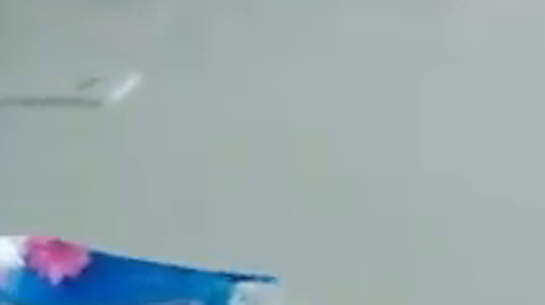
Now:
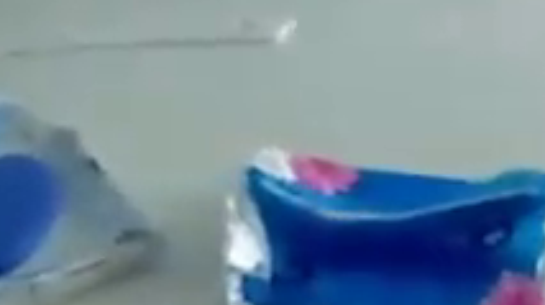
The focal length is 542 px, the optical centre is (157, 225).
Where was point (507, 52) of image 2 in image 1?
[346, 110]
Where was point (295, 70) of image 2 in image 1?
[110, 135]
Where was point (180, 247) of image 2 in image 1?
out of view
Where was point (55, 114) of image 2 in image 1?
out of view
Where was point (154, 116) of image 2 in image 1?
out of view
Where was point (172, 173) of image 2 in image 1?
out of view
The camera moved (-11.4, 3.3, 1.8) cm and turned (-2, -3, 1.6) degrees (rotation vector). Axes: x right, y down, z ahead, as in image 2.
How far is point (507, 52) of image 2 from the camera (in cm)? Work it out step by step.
Match in image 1: (346, 110)
Lens distortion: too large to triangulate
Depth ≈ 33.0 cm
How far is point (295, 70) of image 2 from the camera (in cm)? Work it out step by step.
Match in image 1: (110, 135)
Lens distortion: too large to triangulate
Depth ≈ 36.8 cm
